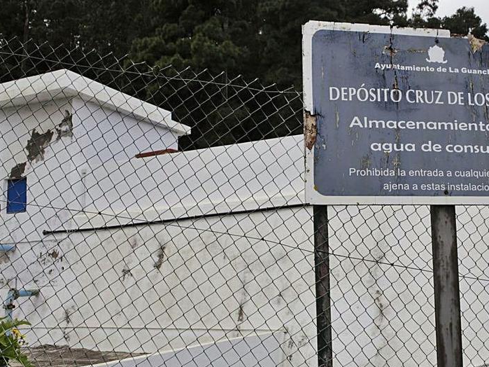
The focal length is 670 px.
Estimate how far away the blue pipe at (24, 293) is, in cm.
553.1
